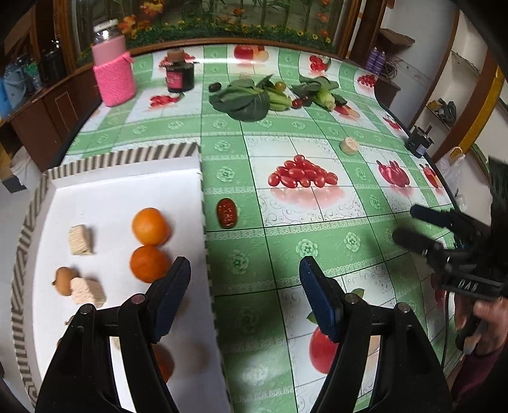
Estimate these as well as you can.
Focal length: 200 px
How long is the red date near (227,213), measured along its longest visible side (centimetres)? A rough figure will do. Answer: approximately 3 centimetres
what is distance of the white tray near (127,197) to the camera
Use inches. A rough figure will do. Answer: approximately 7 inches
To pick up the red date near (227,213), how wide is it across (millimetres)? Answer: approximately 19 millimetres
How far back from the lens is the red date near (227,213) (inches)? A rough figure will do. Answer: approximately 7 inches
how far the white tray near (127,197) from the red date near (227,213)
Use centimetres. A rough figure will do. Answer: approximately 11 centimetres
